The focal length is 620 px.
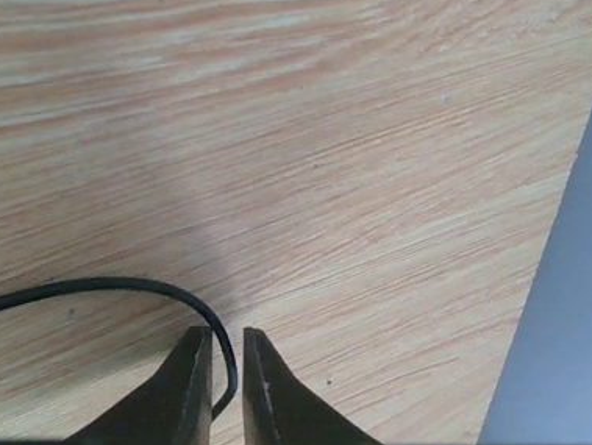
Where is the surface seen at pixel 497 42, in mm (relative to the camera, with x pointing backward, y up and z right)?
(-180, 50, 56)

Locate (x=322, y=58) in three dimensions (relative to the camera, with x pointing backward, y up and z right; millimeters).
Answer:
(-139, 36, 6)

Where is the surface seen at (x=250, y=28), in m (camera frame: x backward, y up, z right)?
(-0.124, 0.038, -0.009)

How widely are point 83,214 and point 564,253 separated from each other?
0.974 ft

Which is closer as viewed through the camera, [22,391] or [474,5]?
[22,391]

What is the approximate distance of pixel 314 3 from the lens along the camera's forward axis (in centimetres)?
13.1

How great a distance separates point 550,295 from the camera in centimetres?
36.1

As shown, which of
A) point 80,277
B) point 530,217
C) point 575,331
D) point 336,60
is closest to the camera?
point 80,277

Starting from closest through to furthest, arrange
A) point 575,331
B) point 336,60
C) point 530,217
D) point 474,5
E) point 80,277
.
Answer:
point 80,277 → point 336,60 → point 474,5 → point 530,217 → point 575,331

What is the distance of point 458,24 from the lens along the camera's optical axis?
0.543 feet

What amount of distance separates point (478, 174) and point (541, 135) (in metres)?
0.033

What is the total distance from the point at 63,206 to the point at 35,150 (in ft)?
0.041

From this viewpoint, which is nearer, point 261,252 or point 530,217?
point 261,252

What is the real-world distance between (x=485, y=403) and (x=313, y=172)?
0.206 meters

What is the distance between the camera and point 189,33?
4.52 inches

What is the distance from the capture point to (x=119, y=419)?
89 millimetres

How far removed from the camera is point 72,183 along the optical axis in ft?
0.365

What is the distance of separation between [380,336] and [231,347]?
2.70 inches

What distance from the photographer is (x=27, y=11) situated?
3.72 inches

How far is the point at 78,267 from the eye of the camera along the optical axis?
119 mm

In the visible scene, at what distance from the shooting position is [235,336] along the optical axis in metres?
0.160

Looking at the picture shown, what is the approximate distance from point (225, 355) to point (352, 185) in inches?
2.20
